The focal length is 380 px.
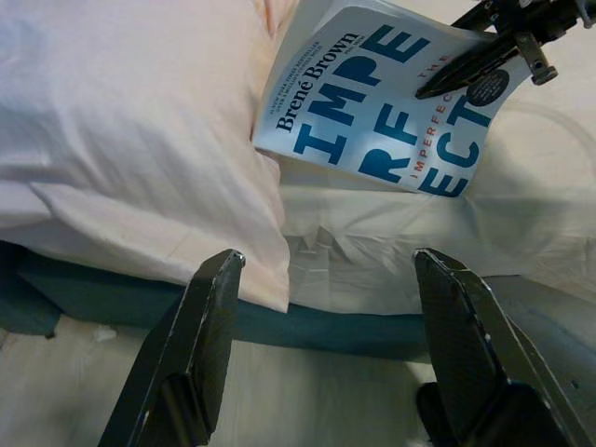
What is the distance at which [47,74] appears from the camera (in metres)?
0.246

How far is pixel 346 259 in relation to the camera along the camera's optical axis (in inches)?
15.20

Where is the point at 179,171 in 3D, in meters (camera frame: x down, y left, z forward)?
(-0.035, 0.085, 0.264)

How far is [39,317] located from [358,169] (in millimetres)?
580

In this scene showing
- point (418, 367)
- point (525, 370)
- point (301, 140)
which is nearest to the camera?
point (525, 370)

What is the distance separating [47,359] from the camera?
2.071 feet

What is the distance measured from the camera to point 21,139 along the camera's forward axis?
9.65 inches

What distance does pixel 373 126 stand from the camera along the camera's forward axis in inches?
12.16

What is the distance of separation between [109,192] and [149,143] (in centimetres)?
4.6

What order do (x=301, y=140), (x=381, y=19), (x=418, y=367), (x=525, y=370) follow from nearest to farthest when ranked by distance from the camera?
(x=525, y=370) → (x=381, y=19) → (x=301, y=140) → (x=418, y=367)

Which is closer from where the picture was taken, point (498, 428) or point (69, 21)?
point (498, 428)

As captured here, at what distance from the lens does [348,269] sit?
401 millimetres

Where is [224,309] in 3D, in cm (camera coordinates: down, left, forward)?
(2.1, 1.9, 9.3)

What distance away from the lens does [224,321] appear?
93 mm

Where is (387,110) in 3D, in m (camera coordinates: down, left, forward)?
(-0.090, -0.068, 0.304)

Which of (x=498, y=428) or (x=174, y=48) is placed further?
(x=174, y=48)

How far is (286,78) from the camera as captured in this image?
0.270m

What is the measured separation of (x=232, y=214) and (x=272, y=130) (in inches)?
2.85

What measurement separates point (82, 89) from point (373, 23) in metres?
0.194

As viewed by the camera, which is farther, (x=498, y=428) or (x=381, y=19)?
(x=381, y=19)

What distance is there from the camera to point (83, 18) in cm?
27.0

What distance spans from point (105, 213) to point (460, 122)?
291 millimetres

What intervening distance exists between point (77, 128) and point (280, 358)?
54.6cm
